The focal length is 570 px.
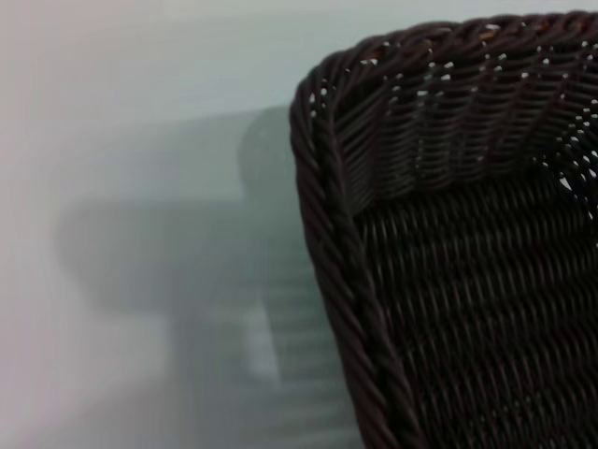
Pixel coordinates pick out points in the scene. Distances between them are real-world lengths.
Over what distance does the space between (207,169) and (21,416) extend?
0.530 ft

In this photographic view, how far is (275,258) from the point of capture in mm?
327

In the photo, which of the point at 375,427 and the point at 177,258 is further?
the point at 177,258

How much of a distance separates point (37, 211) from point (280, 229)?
134mm

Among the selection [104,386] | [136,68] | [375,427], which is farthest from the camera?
[136,68]

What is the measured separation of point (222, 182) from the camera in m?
0.338

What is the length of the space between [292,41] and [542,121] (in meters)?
0.162

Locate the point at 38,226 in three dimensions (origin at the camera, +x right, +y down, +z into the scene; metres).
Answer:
(-0.138, 0.000, 0.312)

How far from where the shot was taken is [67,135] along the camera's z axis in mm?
331

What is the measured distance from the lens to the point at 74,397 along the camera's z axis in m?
0.285

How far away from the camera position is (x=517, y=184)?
360 mm

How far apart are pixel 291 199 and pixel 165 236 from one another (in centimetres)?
7.7

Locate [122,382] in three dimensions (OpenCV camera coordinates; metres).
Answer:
(-0.086, 0.079, 0.291)

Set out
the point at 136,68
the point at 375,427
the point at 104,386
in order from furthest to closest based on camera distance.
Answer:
the point at 136,68, the point at 104,386, the point at 375,427

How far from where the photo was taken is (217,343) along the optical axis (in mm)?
306

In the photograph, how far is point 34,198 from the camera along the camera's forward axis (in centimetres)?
31.7

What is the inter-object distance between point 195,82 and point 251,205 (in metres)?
0.087

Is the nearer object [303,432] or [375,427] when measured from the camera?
[375,427]

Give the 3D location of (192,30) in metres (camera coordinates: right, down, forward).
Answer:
(-0.064, -0.126, 0.367)

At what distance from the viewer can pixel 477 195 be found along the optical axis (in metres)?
0.353

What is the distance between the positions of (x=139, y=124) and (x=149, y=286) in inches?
3.90

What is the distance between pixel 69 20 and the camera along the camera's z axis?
0.354 meters
